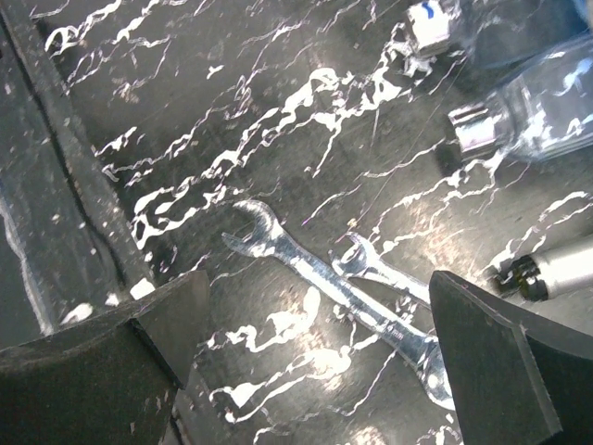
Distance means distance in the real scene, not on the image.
Input: how far apart the spot at pixel (60, 287) and the spot at pixel (125, 407)
Round it. Reply in plain English.
Output: Straight-line distance, the spot at pixel (60, 287) to the spot at pixel (125, 407): 32 cm.
Input: Could you work out the distance between the spot at pixel (564, 32) and the spot at pixel (3, 190)? Round it. Answer in a sentence.
Output: The distance separating the spot at pixel (564, 32) and the spot at pixel (3, 190) is roughly 49 cm.
Input: In this image, is the spot at pixel (3, 190) over 20 cm away from the camera?
Output: yes
Input: is the spot at pixel (591, 73) closer than 8.5 cm to the camera
Output: no
